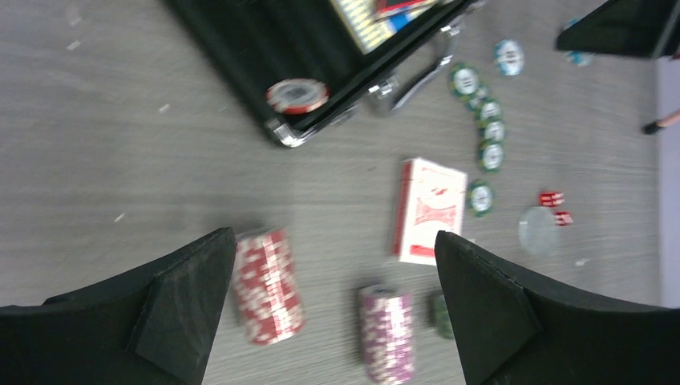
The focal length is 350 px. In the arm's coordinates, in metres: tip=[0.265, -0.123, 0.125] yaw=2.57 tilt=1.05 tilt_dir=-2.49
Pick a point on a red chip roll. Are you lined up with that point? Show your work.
Red chip roll: at (268, 297)
Going straight down, the gripper lands at: (270, 231)
Offset right in the picture ≈ -0.002 m
Offset up in the picture ≈ -0.039 m
Picture right, in the arm's axes = (cos(yaw), sin(yaw)) = (cos(2.57), sin(2.57)) = (-0.841, 0.541)
Picture up, in the arm's axes = (-sin(yaw), cos(yaw)) = (-0.541, -0.841)
Move = offset right * picture right + offset up * picture up = -0.002 * (-0.841, 0.541) + (-0.039) * (-0.541, -0.841) = (0.023, 0.032) m
New position = tip + move = (0.265, -0.123) + (0.023, 0.032) = (0.288, -0.091) m
Distance to move = sqrt(0.023^2 + 0.032^2) = 0.039 m
Lined up (within 0.02 m)? 0.039 >= 0.02, so no
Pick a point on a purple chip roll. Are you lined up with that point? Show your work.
Purple chip roll: at (386, 302)
Going straight down, the gripper lands at: (270, 231)
Offset right in the picture ≈ 0.091 m
Offset up in the picture ≈ -0.054 m
Picture right, in the arm's axes = (cos(yaw), sin(yaw)) = (cos(2.57), sin(2.57)) = (-0.841, 0.541)
Picture up, in the arm's axes = (-sin(yaw), cos(yaw)) = (-0.541, -0.841)
Move = offset right * picture right + offset up * picture up = 0.091 * (-0.841, 0.541) + (-0.054) * (-0.541, -0.841) = (-0.047, 0.095) m
New position = tip + move = (0.265, -0.123) + (-0.047, 0.095) = (0.218, -0.028) m
Distance to move = sqrt((-0.047)^2 + 0.095^2) = 0.106 m
Lined up (within 0.02 m)? 0.106 >= 0.02, so no
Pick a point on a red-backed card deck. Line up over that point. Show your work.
Red-backed card deck: at (433, 186)
Going straight down, the gripper lands at: (270, 231)
Offset right in the picture ≈ 0.157 m
Offset up in the picture ≈ 0.038 m
Picture right, in the arm's axes = (cos(yaw), sin(yaw)) = (cos(2.57), sin(2.57)) = (-0.841, 0.541)
Picture up, in the arm's axes = (-sin(yaw), cos(yaw)) = (-0.541, -0.841)
Move = offset right * picture right + offset up * picture up = 0.157 * (-0.841, 0.541) + 0.038 * (-0.541, -0.841) = (-0.153, 0.053) m
New position = tip + move = (0.265, -0.123) + (-0.153, 0.053) = (0.112, -0.070) m
Distance to move = sqrt((-0.153)^2 + 0.053^2) = 0.162 m
Lined up already (within 0.02 m)? 0.162 >= 0.02, so no
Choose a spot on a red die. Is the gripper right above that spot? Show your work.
Red die: at (563, 216)
Going straight down, the gripper lands at: (270, 231)
Offset right in the picture ≈ 0.384 m
Offset up in the picture ≈ 0.011 m
Picture right, in the arm's axes = (cos(yaw), sin(yaw)) = (cos(2.57), sin(2.57)) = (-0.841, 0.541)
Picture up, in the arm's axes = (-sin(yaw), cos(yaw)) = (-0.541, -0.841)
Move = offset right * picture right + offset up * picture up = 0.384 * (-0.841, 0.541) + 0.011 * (-0.541, -0.841) = (-0.329, 0.198) m
New position = tip + move = (0.265, -0.123) + (-0.329, 0.198) = (-0.064, 0.075) m
Distance to move = sqrt((-0.329)^2 + 0.198^2) = 0.384 m
Lined up (within 0.02 m)? 0.384 >= 0.02, so no
